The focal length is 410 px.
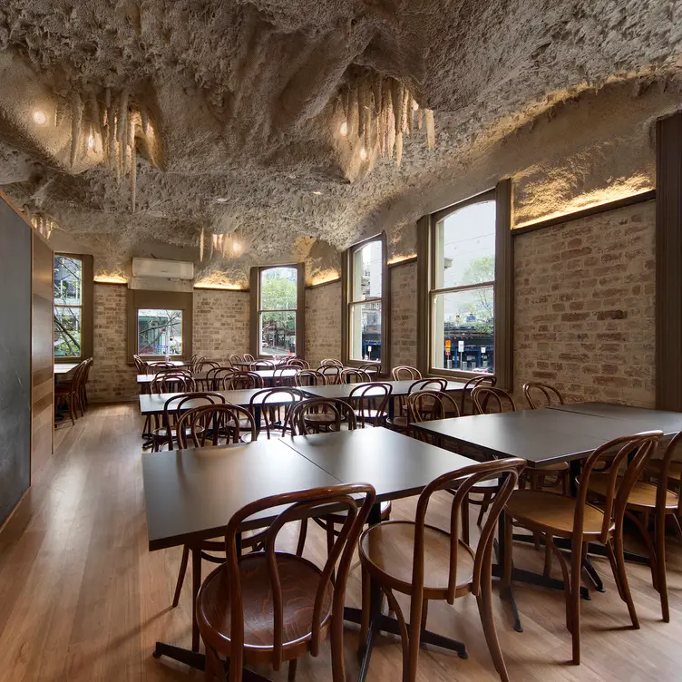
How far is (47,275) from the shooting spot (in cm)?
396

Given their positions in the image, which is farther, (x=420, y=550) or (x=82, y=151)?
(x=82, y=151)

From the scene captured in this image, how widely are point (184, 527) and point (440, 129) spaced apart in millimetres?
4322

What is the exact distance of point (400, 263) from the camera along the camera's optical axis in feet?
20.4

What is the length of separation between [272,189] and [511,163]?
10.2 feet

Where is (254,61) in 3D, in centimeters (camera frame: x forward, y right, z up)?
(309, -66, 212)

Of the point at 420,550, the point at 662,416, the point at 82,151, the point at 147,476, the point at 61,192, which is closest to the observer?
the point at 420,550

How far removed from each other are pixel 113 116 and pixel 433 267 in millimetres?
4024

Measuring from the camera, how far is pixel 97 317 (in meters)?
7.97

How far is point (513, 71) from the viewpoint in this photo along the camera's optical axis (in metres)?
3.17

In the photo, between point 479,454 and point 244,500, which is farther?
point 479,454

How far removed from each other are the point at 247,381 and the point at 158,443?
6.52 feet

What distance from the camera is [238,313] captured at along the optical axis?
9242 mm

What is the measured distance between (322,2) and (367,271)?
16.3 ft

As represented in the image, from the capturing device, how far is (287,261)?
8898mm

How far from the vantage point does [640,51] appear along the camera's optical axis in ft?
9.52

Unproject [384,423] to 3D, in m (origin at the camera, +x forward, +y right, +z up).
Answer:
(3.97, 0.42, -0.80)

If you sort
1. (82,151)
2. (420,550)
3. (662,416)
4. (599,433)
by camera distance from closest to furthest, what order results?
(420,550) < (599,433) < (662,416) < (82,151)

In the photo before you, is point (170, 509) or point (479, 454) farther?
point (479, 454)

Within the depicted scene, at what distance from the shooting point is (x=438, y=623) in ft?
6.15

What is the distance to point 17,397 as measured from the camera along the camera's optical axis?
9.70 feet

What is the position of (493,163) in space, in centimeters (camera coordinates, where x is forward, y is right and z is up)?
(471, 177, 205)

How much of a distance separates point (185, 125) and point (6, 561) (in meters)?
3.58
